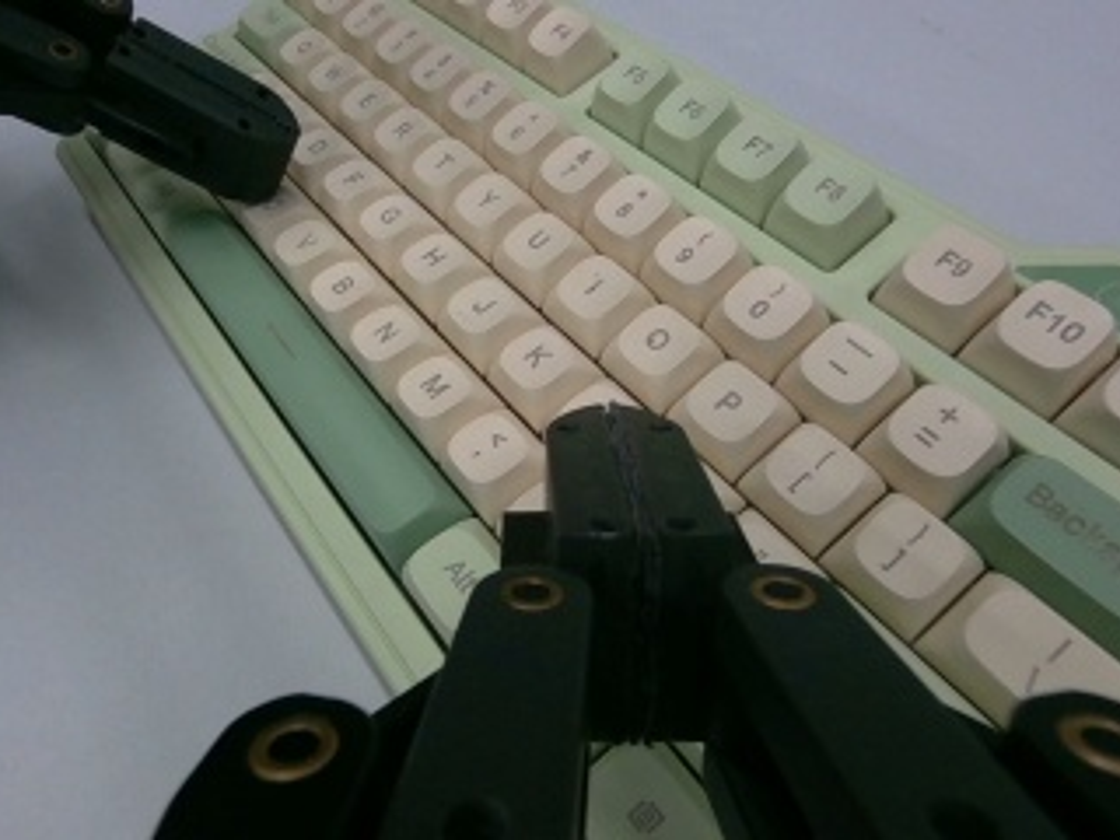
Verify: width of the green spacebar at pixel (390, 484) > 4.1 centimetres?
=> nope
